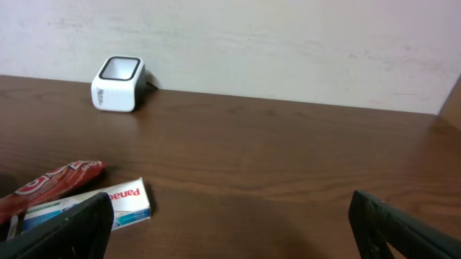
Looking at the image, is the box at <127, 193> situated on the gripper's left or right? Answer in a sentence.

The lateral correction needed for the box at <127, 193> is to the left.

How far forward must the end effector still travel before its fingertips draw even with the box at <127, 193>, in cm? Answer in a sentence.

Looking down the gripper's axis, the fingertips are behind the box at <127, 193> by 14.0 centimetres.

